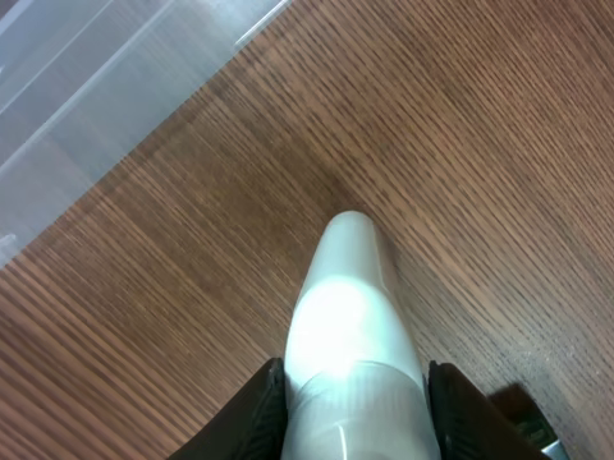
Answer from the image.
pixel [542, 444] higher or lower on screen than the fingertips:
lower
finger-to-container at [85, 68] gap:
16.6 centimetres
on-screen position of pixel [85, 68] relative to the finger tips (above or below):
above
